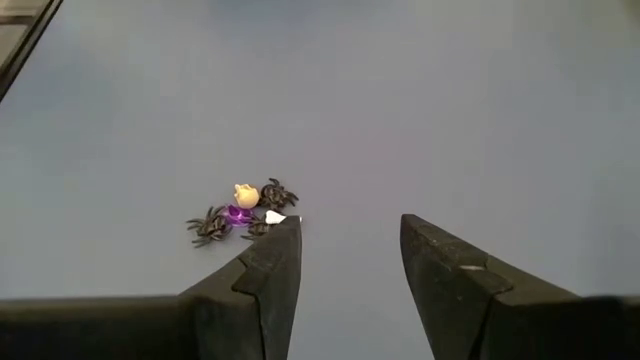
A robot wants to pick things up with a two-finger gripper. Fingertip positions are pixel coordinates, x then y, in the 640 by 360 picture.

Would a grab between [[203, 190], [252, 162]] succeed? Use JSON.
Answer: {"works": false, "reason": "misses"}

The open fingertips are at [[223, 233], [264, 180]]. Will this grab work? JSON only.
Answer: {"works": true}

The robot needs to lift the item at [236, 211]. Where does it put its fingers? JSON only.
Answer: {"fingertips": [[219, 234], [265, 177]]}

